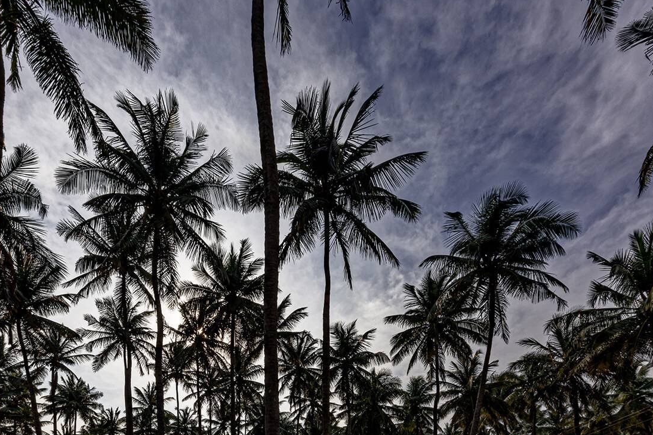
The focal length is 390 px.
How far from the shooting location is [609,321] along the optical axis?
18.8 metres

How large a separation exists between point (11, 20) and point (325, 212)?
1029 centimetres

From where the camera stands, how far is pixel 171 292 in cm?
1766

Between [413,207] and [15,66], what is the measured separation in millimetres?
12910

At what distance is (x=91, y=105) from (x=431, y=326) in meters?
23.4

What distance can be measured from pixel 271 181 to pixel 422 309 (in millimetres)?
22403

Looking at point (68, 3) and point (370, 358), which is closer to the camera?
point (68, 3)

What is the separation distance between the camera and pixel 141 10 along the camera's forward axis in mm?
8474

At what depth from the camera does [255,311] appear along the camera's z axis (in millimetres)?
22677

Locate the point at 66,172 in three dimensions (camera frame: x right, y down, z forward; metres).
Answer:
(-9.93, -1.73, 14.92)

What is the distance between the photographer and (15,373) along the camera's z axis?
1275 inches

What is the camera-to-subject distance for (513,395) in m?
35.2

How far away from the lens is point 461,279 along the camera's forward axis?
61.9 ft

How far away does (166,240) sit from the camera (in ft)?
55.7

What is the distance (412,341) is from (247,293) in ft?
40.4

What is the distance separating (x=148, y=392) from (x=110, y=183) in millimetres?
33043

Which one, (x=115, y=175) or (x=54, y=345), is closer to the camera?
(x=115, y=175)

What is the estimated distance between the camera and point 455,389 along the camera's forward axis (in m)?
31.7

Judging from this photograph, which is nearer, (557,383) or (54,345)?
(54,345)

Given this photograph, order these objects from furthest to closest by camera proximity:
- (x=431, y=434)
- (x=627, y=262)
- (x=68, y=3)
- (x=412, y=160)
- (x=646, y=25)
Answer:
1. (x=431, y=434)
2. (x=627, y=262)
3. (x=412, y=160)
4. (x=646, y=25)
5. (x=68, y=3)

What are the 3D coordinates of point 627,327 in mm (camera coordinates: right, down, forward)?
(13706, 5003, 17990)

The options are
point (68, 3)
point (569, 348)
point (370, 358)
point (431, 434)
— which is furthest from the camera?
point (431, 434)

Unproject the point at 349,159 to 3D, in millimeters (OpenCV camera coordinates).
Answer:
(883, -2268, 15287)
